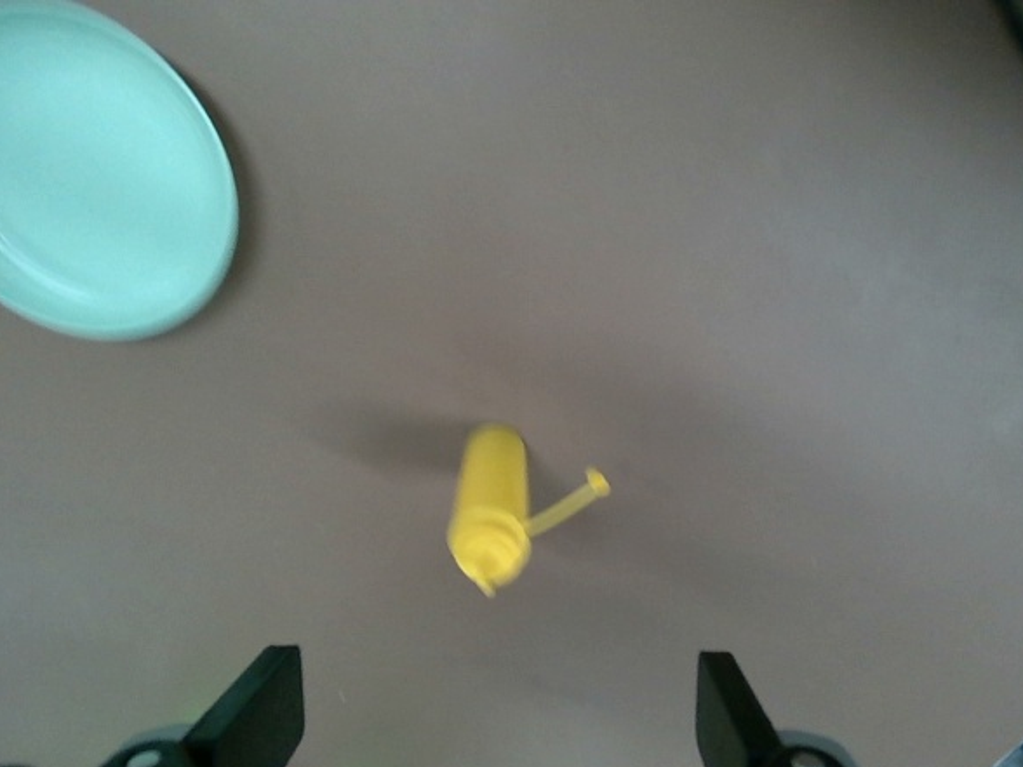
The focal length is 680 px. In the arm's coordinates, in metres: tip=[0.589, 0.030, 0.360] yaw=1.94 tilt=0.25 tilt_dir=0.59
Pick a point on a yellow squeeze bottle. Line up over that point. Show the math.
Yellow squeeze bottle: pixel (489, 531)
Where the gripper would land: (502, 329)
Gap right in the image ~ -0.011 m
Gap up in the image ~ -0.086 m
Image right, in the arm's axes = (cos(yaw), sin(yaw)) = (cos(1.94), sin(1.94)) = (-0.361, 0.933)
Image up, in the arm's axes = (-sin(yaw), cos(yaw)) = (-0.933, -0.361)
Move = gap right * image right + gap up * image up = -0.011 * (-0.361, 0.933) + (-0.086) * (-0.933, -0.361) = (0.084, 0.021) m
New position = tip + move = (0.589, 0.030) + (0.084, 0.021) = (0.673, 0.051) m
Distance to move = sqrt(0.084**2 + 0.021**2) = 0.087 m
Lined up to begin with (within 0.02 m)? 0.087 >= 0.02, so no
